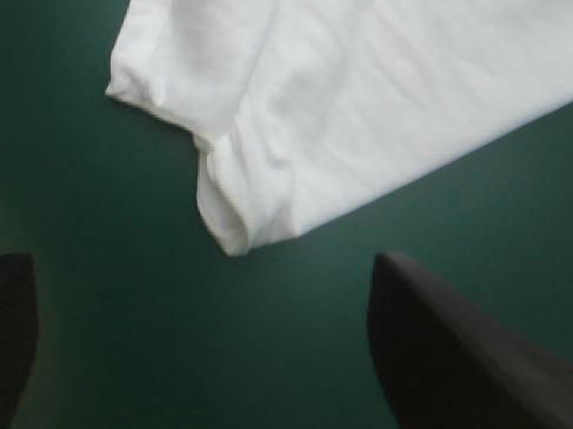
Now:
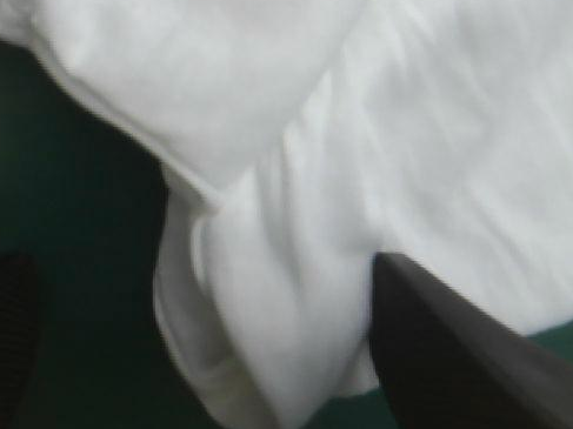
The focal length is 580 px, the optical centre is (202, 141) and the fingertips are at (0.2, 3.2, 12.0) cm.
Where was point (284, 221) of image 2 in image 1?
[241, 152]
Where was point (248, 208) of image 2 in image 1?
[227, 147]
